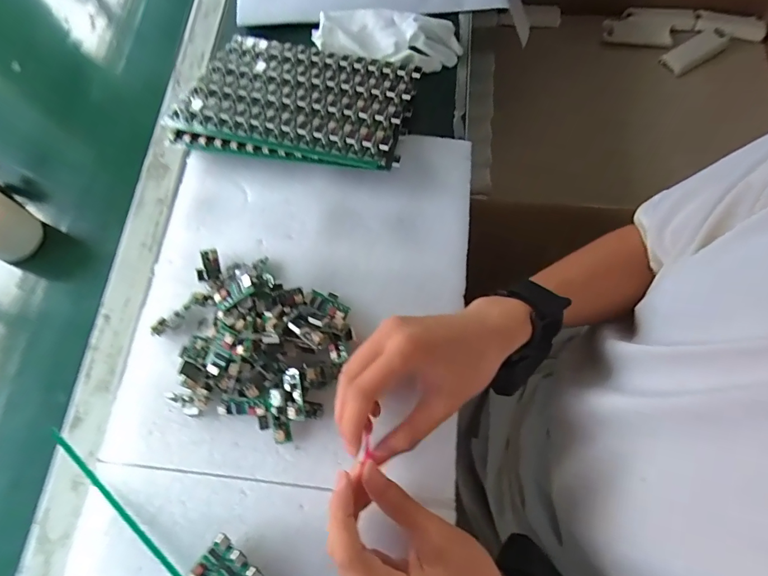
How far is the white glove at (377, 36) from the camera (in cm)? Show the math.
Opposite edges: (319, 22), (462, 52)
Actual size ≈ 16.4 cm
Size in pixels = √((462 - 319)² + (52 - 22)²) = 146 px
Focal length ≈ 420 px
Depth = focal length · actual size / size in pixels = 420 · 16.4 / 146 = 47.2 cm
